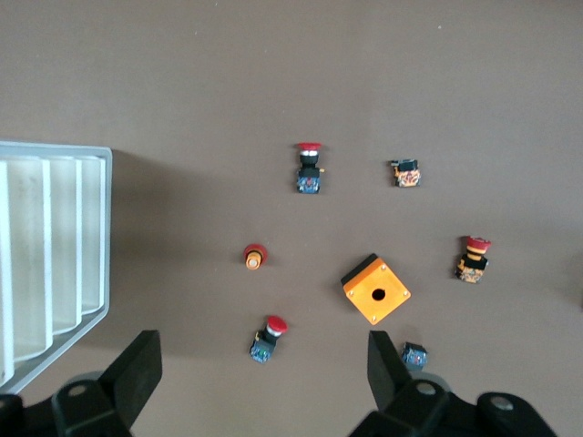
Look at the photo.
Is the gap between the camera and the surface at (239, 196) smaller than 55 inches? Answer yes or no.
yes
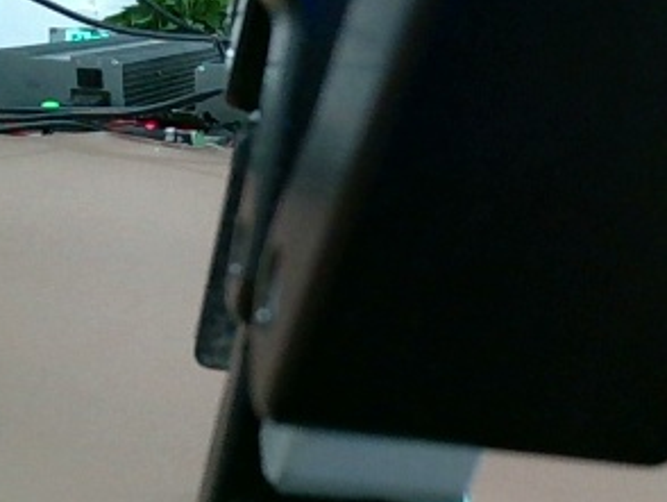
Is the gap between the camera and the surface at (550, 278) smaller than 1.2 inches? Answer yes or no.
no
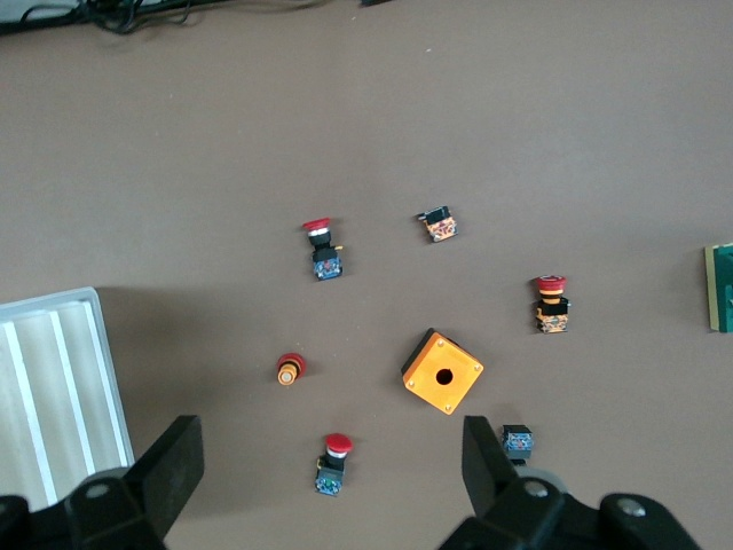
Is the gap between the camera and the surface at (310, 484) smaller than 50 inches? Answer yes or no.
yes
